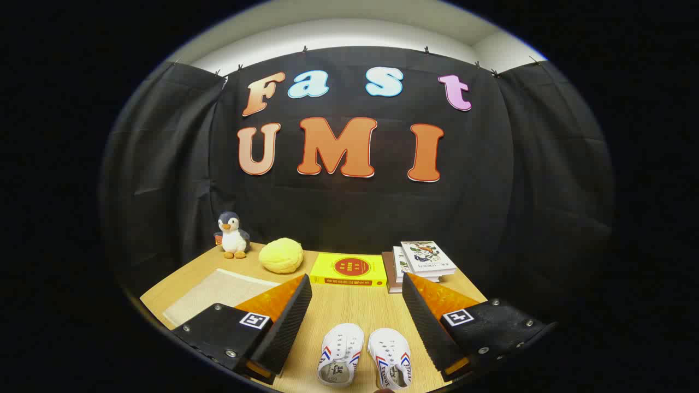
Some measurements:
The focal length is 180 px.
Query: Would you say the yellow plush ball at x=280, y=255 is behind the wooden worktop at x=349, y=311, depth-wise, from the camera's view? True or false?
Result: true
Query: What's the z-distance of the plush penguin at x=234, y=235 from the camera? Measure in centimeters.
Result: ~64.7 cm
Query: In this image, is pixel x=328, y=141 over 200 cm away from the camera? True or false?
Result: false
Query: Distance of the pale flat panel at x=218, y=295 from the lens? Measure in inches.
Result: ~14.6 in
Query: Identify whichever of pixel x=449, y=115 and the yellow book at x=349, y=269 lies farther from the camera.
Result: pixel x=449, y=115
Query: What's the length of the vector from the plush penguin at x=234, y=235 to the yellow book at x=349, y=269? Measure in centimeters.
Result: ~52.6 cm
